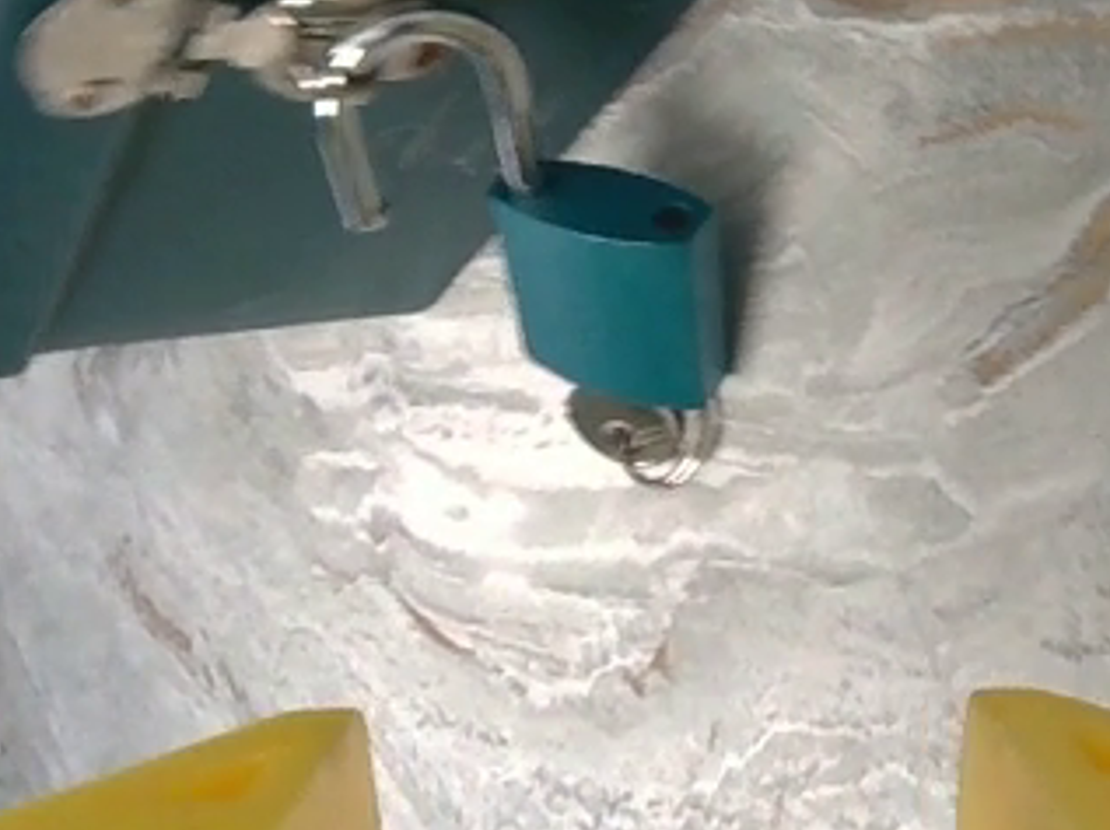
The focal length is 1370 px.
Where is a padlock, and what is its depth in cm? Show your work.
Pixel: (607, 285)
Edge pixels: (609, 169), (609, 393)
Size in pixels = 393 - 169 = 224 px
Real size ~ 2.4 cm
Distance = focal length * real size / size in pixels = 1370 * 2.4 / 224 = 14.7 cm
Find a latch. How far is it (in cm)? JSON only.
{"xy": [211, 40], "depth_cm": 12.4}
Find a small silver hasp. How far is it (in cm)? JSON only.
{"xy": [124, 43], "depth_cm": 11.9}
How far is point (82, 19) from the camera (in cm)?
11.4
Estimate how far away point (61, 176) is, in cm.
13.7
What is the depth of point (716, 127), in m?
0.155
